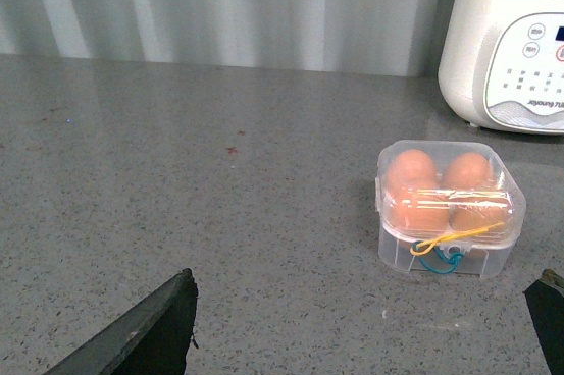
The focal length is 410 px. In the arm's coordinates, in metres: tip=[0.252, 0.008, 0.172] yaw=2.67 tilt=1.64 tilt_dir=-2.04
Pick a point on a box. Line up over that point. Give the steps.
Box: pixel (449, 211)
Going straight down, the gripper lands: below the picture
Gap right in the picture ≈ 0.077 m
Gap up in the picture ≈ 0.162 m
Picture right, in the arm's axes = (cos(yaw), sin(yaw)) = (cos(2.67), sin(2.67)) = (-0.891, 0.454)
Picture up, in the arm's axes = (-sin(yaw), cos(yaw)) = (-0.454, -0.891)
Move = gap right × picture right + gap up × picture up = 0.077 × (-0.891, 0.454) + 0.162 × (-0.454, -0.891) = (-0.142, -0.109) m
Target = tip + move = (0.252, 0.008) + (-0.142, -0.109) = (0.110, -0.101) m
Length of the move = √((-0.142)² + (-0.109)²) = 0.179 m
Lined up already (within 0.02 m)? 0.179 ≥ 0.02, so no
